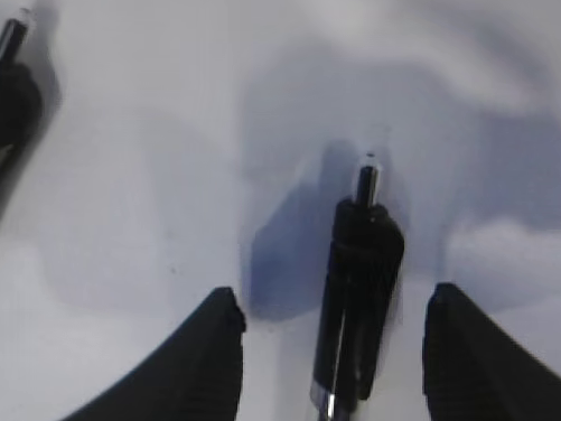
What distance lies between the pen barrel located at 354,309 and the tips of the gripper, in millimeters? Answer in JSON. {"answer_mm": 6}
